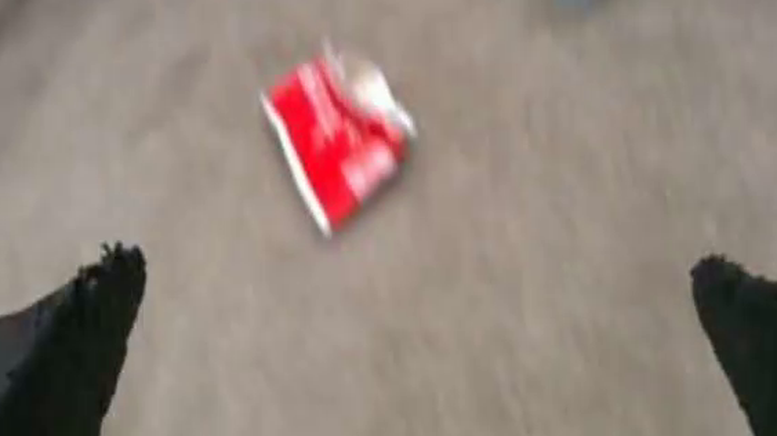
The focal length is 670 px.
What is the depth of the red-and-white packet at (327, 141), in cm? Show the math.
Physical size ~ 10.2 cm
Edges: (289, 166), (394, 98)
Size in pixels = sqrt((394 - 289)**2 + (166 - 98)**2) = 125 px
Distance = focal length * physical size / size in pixels = 670 * 10.2 / 125 = 54.7 cm
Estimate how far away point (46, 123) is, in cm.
71.1
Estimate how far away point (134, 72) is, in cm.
73.5
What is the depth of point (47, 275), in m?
0.567
